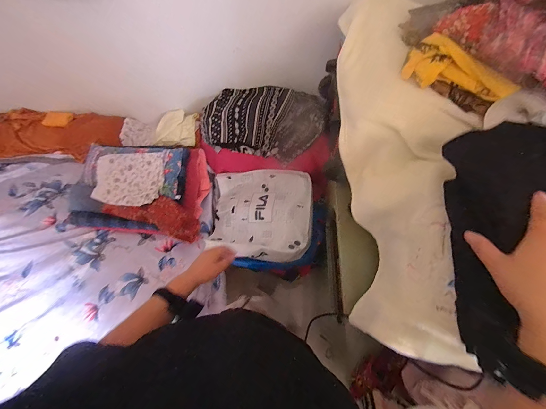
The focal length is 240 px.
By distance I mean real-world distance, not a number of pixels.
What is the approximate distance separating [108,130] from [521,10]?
1447 mm

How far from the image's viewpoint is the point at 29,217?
42.20 inches

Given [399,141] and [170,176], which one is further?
[170,176]

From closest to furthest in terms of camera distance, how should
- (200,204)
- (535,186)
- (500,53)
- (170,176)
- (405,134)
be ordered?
(535,186) < (500,53) < (405,134) < (170,176) < (200,204)

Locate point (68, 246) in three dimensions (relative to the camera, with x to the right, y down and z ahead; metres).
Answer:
(-0.858, 0.174, 1.015)

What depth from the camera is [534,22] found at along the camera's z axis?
1.270 feet

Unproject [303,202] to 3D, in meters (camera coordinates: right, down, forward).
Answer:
(0.118, -0.009, 0.928)

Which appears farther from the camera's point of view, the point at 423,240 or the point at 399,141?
the point at 399,141

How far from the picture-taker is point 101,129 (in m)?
1.178

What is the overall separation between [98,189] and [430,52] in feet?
3.617

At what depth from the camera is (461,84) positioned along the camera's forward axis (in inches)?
18.05

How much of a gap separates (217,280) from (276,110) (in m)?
0.792

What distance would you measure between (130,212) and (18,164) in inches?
29.58

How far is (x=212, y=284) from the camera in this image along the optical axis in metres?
1.104

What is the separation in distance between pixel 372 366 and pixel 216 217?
2.523 feet

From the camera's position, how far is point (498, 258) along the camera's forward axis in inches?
11.26

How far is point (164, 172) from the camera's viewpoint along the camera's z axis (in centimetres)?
92.9

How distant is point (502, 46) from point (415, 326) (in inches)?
18.44

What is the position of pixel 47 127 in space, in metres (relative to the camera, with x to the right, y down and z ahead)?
(-1.049, -0.358, 1.129)

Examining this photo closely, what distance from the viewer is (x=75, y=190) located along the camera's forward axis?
1045 mm

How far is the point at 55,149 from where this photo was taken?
116.2 centimetres

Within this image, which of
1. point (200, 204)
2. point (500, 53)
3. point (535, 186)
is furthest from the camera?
point (200, 204)

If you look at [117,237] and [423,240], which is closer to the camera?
[423,240]
